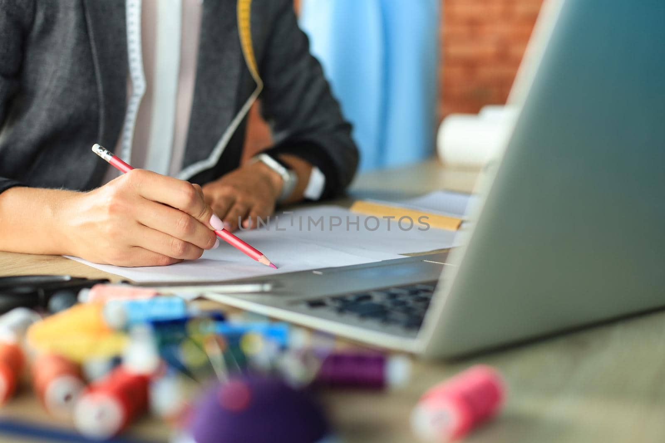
Whats the length of the blue thread spool at (143, 311)
Answer in centimetres. No need to be exact. Write numbers in words.
Five centimetres
What's the minimum gripper opening that fits around the red thread spool at (112, 404), in centimetres? No need to be exact. Write numbers in words.
Three centimetres
I'm curious how long the purple thread spool at (363, 370) is. Answer in centimetres. No need to be exact. Write numbers in words.
Five centimetres
Quick check: width of the purple thread spool at (363, 370), in centimetres? No need to be exact. Write numbers in words.
Two centimetres
Which one is deeper in the image, the red thread spool at (112, 404) or the laptop keyboard?
The laptop keyboard
